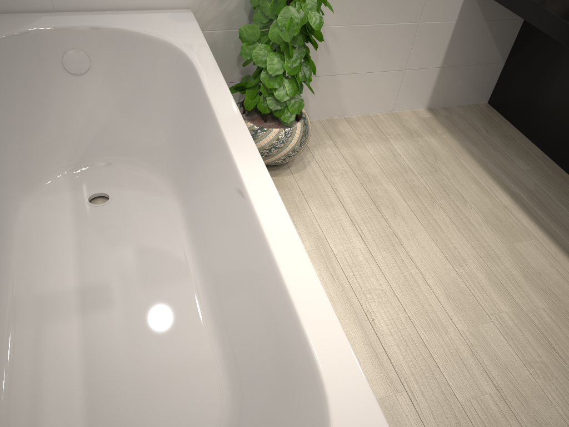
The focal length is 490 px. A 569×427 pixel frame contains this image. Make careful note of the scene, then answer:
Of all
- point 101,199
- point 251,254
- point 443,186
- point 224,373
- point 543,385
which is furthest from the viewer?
point 443,186

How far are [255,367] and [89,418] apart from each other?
55cm

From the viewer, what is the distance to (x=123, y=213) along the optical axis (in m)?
2.10

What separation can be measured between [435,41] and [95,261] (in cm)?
211

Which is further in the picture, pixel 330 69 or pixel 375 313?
pixel 330 69

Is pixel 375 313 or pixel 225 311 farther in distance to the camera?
pixel 375 313

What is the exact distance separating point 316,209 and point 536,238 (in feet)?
3.42

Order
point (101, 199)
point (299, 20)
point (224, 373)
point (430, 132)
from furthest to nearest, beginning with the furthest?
point (430, 132) > point (101, 199) > point (299, 20) > point (224, 373)

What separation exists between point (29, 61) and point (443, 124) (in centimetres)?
222

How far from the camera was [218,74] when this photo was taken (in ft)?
5.84

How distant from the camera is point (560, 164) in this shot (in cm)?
276

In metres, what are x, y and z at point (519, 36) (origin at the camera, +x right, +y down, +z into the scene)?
(1.39, -0.95, 2.91)

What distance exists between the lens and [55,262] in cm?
187

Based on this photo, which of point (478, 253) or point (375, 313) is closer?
point (375, 313)

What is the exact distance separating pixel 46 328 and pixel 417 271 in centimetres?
143

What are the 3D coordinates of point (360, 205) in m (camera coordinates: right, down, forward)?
(0.37, 0.04, 2.35)

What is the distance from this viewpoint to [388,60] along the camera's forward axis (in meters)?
2.74

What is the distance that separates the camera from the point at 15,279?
1.79m

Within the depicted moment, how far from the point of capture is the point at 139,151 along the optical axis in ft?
7.47

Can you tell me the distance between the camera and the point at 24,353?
5.20ft

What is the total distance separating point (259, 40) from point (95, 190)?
38.7 inches

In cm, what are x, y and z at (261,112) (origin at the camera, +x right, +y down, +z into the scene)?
(-10, -39, 226)

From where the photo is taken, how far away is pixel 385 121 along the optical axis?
9.62ft
